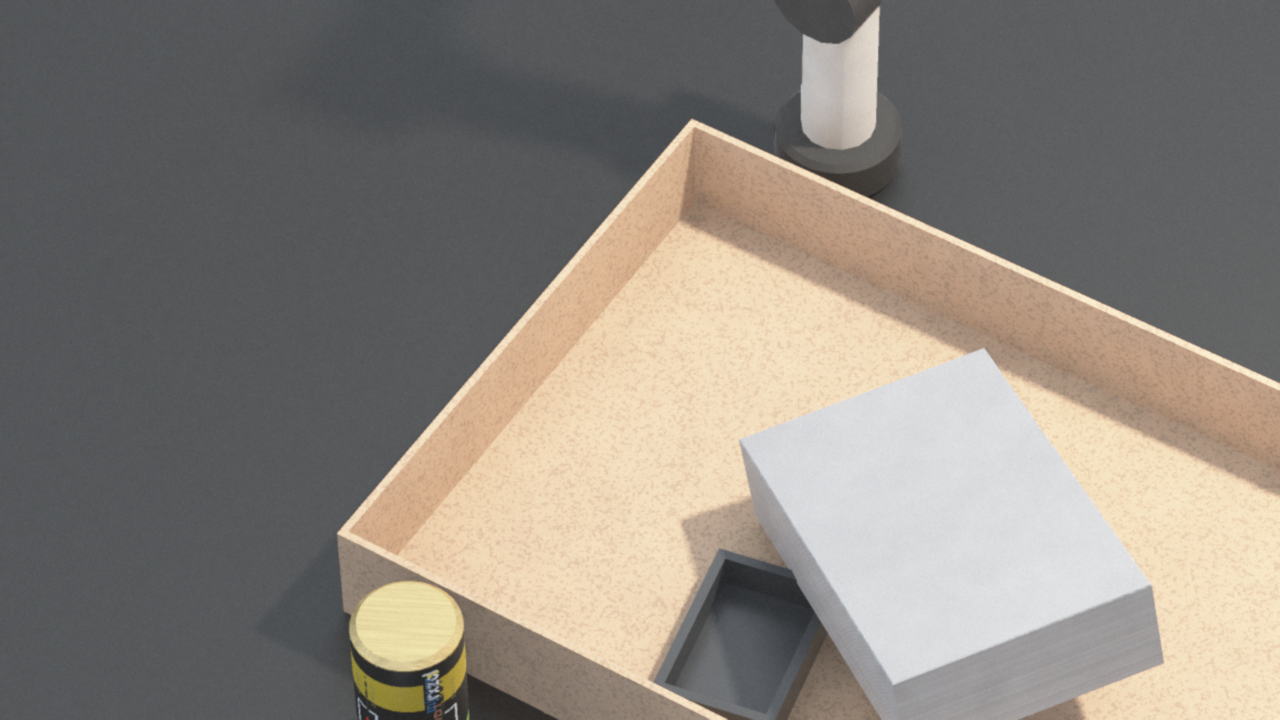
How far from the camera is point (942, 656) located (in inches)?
119.21

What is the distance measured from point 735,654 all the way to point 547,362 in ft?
0.827

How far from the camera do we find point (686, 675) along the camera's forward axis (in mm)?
3174

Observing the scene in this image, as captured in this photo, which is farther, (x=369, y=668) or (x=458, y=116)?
(x=458, y=116)

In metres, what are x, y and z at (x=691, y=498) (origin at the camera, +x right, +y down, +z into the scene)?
(0.032, 0.085, 3.267)

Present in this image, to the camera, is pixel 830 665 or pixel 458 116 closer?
pixel 830 665

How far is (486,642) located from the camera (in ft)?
10.329

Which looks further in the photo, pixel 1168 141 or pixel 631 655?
pixel 1168 141

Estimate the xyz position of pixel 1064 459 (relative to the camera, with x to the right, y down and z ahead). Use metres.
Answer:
(0.263, 0.062, 3.284)

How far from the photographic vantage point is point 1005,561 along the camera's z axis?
308.1cm

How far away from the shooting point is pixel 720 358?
10.964 ft

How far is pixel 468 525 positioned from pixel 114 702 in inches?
9.75

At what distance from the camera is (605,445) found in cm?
329.6

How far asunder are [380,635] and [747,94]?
600 millimetres

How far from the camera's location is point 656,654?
10.460 feet

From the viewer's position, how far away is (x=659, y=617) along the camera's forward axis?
3207 mm

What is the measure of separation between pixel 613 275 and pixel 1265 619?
475 millimetres

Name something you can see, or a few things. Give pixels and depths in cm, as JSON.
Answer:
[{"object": "tray", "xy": [744, 641], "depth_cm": 319.0}]
